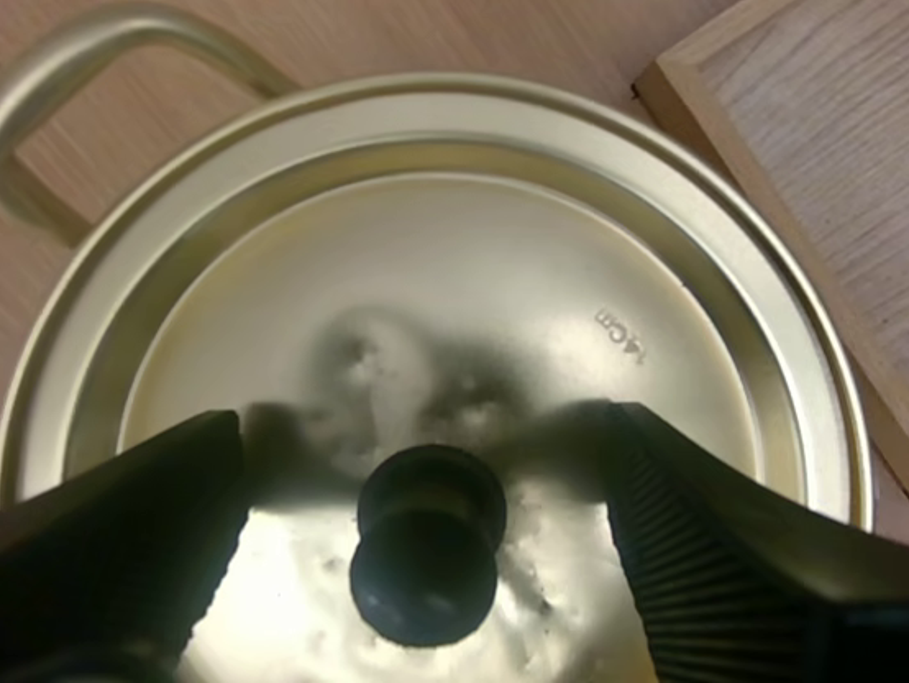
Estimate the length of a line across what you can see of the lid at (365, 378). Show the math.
True size ~ 16.2 cm
Edge pixels: (17, 378), (850, 378)
Size in pixels = 850 - 17 = 833 px
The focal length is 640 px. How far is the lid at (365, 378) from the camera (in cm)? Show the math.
Depth = focal length * true size / size in pixels = 640 * 16.2 / 833 = 12.4 cm
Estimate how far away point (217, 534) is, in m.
0.12
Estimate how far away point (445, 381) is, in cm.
13.4
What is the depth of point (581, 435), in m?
0.13
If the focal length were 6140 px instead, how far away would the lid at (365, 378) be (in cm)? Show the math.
Depth = focal length * true size / size in pixels = 6140 * 16.2 / 833 = 119.4 cm
